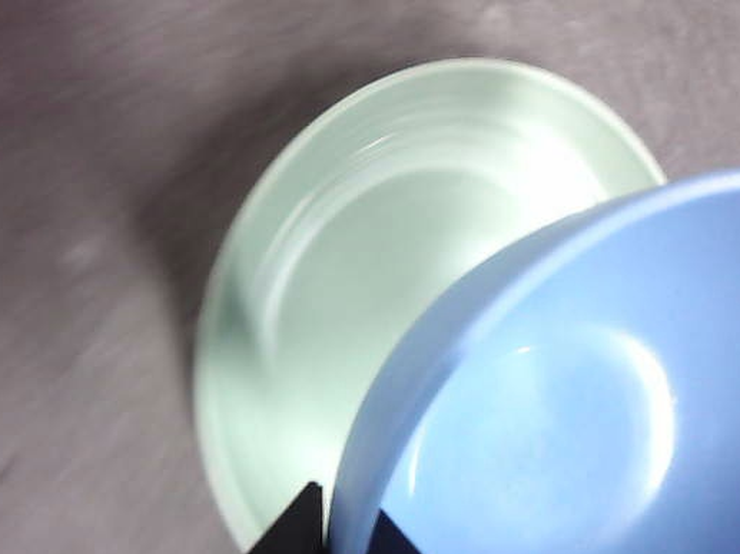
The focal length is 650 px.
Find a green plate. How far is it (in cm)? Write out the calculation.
Pixel: (448, 158)
Edges: (197, 422), (564, 80)
Span in the image = √((564 - 197)² + (422 - 80)²) = 502 px
Real span ≈ 17.2 cm
Distance = focal length × real span / span in the image = 650 × 17.2 / 502 = 22.3 cm
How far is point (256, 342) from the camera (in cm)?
21.5
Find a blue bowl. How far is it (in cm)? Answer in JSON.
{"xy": [567, 433], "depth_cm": 16.3}
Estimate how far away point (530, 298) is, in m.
0.143
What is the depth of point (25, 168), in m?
0.198
